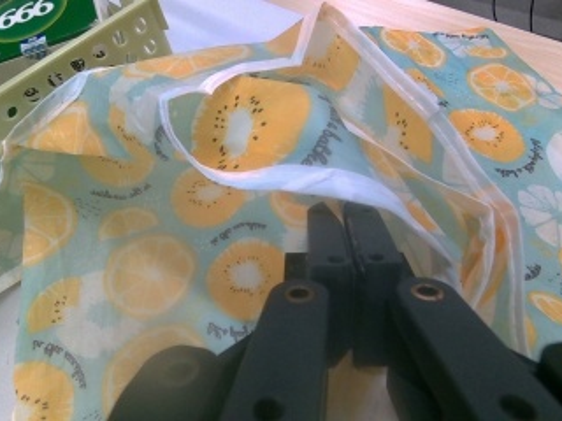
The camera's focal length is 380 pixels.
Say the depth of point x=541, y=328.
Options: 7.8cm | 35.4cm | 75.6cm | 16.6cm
16.6cm
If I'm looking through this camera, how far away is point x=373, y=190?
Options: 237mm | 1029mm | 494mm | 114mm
114mm
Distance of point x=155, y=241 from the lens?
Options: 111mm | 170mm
170mm
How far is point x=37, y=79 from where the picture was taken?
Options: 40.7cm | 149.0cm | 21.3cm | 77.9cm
21.3cm
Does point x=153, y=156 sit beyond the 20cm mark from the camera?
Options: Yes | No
No
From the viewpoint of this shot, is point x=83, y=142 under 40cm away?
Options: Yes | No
Yes
